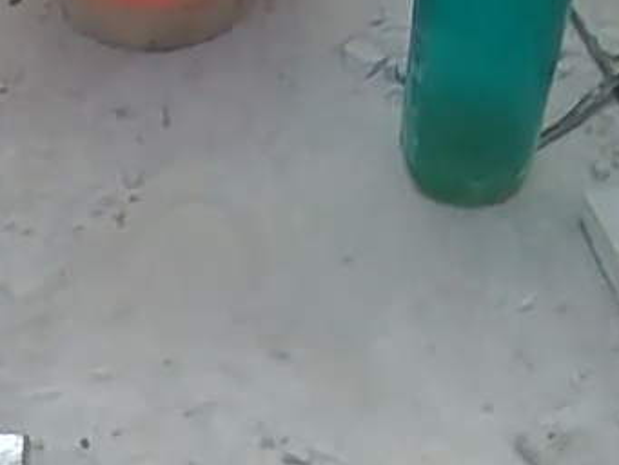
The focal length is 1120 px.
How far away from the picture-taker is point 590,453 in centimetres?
64.3

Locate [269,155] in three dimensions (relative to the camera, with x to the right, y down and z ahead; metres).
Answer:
(-0.030, -0.057, 0.826)

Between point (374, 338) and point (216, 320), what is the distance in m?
0.102

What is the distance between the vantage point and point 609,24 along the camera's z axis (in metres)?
0.934

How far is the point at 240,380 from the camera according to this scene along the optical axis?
0.695m

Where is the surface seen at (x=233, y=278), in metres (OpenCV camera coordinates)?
(-0.051, 0.031, 0.743)

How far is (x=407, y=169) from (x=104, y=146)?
0.722 ft

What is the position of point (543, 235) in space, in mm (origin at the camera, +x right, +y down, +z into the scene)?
(160, 2, 776)

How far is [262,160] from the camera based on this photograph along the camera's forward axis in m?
0.820

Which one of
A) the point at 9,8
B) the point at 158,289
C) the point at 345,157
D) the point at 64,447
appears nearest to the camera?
the point at 64,447

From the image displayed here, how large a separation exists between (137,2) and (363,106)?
209 mm

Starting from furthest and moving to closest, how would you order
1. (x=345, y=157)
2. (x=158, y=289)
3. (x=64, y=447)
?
(x=345, y=157), (x=158, y=289), (x=64, y=447)

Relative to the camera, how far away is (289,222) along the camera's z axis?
2.575 ft

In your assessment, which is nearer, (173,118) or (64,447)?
(64,447)

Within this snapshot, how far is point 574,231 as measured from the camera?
2.550 ft

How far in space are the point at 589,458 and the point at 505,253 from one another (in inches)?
6.82

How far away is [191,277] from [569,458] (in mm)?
266

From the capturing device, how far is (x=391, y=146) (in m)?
0.821

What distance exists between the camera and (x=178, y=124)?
837 mm

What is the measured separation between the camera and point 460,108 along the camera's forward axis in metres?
0.749

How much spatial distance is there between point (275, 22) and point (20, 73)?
0.701ft

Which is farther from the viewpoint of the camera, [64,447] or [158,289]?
[158,289]

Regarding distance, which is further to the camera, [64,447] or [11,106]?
[11,106]
